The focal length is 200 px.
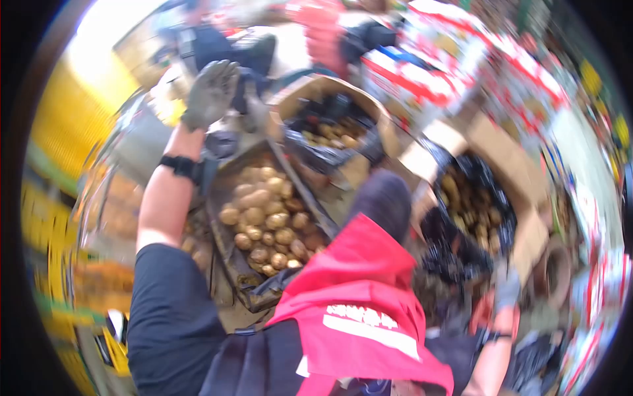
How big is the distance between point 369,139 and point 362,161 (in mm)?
107

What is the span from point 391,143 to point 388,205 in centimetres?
45.3

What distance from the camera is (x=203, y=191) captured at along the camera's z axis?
30.9cm

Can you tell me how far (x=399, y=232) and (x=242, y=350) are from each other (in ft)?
1.260

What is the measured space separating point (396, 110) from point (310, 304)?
1.042 meters

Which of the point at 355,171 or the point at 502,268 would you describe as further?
the point at 355,171

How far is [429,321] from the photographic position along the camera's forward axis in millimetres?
693

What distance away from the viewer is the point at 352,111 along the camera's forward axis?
0.897 metres

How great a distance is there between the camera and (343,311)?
371 mm

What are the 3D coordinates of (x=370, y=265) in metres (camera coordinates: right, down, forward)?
(0.092, 0.128, 0.443)

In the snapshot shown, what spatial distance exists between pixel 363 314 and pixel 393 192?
0.877 feet

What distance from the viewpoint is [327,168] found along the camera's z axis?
746 millimetres

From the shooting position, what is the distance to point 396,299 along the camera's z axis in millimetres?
398

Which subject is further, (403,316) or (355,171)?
(355,171)

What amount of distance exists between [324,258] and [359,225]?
0.119 meters

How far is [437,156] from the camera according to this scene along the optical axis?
65.9 cm

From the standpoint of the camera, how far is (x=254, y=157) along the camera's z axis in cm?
97.1

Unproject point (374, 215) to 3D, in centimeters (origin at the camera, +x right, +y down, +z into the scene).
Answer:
(9.6, 1.4, 43.1)

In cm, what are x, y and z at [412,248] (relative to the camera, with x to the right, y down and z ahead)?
(36.7, 17.7, 83.7)

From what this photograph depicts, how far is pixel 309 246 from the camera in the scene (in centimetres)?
83.5
